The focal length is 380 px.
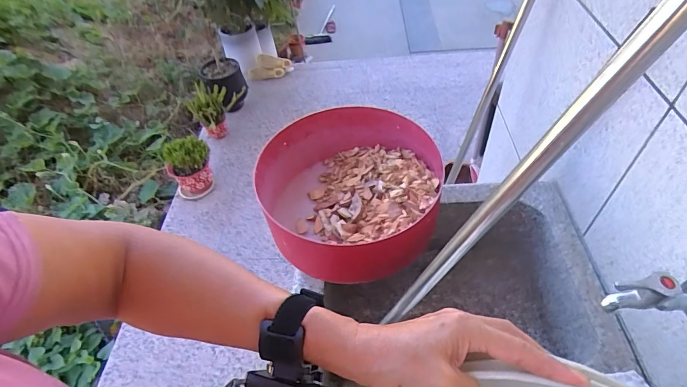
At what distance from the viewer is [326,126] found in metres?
0.833

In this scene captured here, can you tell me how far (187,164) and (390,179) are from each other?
1.192 metres

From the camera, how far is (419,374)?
0.258m

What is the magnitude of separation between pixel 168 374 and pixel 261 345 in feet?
4.186

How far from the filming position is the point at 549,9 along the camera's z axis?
2.685 feet

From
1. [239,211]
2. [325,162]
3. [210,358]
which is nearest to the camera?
[325,162]

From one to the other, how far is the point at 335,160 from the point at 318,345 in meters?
0.624

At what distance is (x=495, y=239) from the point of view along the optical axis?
0.878 meters

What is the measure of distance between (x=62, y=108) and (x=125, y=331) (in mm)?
1503

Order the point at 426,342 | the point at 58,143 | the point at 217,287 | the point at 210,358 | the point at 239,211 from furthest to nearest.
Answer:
the point at 58,143 → the point at 239,211 → the point at 210,358 → the point at 217,287 → the point at 426,342

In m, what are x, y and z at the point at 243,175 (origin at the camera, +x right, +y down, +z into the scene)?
(-0.490, -0.087, 1.903)

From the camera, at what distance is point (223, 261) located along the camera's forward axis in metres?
0.332

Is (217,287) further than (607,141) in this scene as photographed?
No

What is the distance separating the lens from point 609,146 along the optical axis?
2.019 feet

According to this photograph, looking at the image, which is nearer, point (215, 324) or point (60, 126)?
point (215, 324)

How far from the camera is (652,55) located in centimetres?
24.3

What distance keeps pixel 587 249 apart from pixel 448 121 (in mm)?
1477

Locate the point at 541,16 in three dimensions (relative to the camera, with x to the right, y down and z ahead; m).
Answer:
(0.432, -0.388, 0.836)

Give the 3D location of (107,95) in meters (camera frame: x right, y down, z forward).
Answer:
(-1.484, -0.619, 2.442)

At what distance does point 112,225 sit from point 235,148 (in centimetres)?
174.6

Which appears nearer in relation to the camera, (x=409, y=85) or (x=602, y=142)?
(x=602, y=142)

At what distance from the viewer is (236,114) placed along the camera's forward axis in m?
2.127

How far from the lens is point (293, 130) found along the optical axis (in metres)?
0.794
